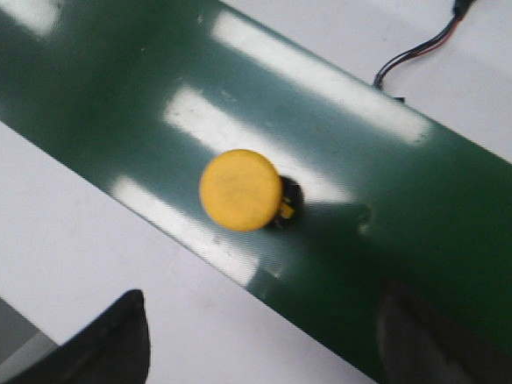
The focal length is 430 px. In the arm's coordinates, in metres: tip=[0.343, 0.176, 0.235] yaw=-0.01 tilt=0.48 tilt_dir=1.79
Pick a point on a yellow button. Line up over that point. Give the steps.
Yellow button: at (241, 183)
Spot straight below the gripper: (295, 278)
Error right in the picture ≈ -0.014 m
Error up in the picture ≈ 0.044 m
Picture right, in the arm's axes = (cos(yaw), sin(yaw)) = (cos(-0.01), sin(-0.01)) = (1.000, -0.010)
Picture up, in the arm's axes = (-sin(yaw), cos(yaw)) = (0.010, 1.000)
Move = error right × picture right + error up × picture up = -0.014 × (1.000, -0.010) + 0.044 × (0.010, 1.000) = (-0.014, 0.044) m
New position = tip + move = (0.343, 0.176) + (-0.014, 0.044) = (0.329, 0.220) m
Distance to move = √((-0.014)² + 0.044²) = 0.046 m
Lined up before the move (within 0.02 m)? 0.046 ≥ 0.02, so no
